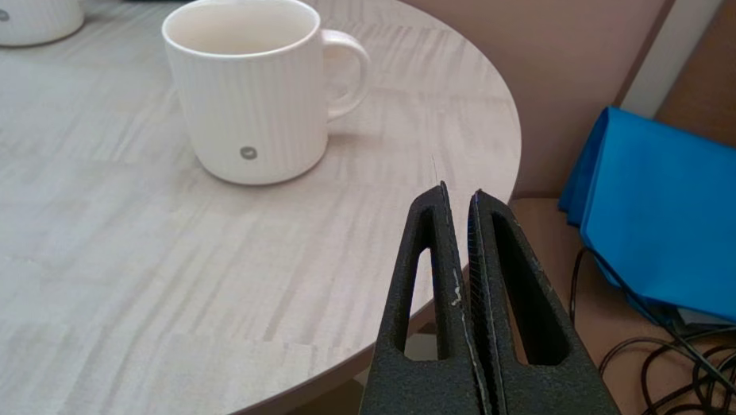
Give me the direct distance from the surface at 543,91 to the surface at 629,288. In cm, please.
30.9 cm
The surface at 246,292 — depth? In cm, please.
28.6 cm
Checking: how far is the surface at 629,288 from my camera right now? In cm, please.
56.6 cm
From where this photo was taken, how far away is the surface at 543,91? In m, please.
0.719 m
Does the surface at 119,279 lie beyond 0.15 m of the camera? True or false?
True
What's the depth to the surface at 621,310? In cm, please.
61.3 cm
